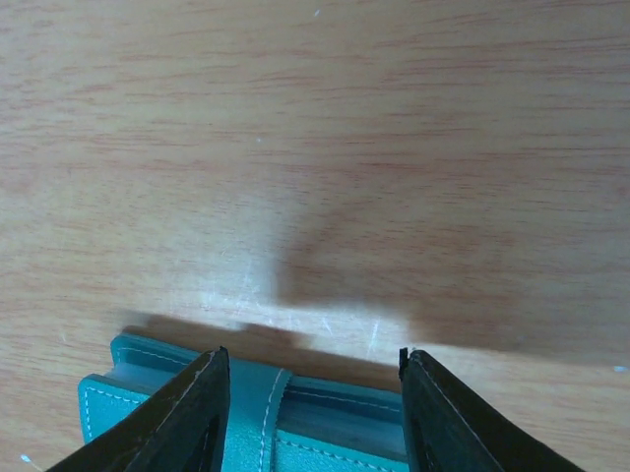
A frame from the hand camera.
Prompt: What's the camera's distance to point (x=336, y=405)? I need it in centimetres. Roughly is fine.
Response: About 11 cm.

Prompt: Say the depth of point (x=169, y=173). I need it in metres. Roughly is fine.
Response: About 0.11 m.

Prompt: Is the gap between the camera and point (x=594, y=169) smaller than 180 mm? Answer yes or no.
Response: Yes.

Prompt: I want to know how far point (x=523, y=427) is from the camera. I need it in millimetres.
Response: About 106 mm.

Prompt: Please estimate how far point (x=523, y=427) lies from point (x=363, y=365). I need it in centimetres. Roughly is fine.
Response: About 5 cm.

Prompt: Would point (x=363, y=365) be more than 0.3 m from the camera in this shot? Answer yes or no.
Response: No.

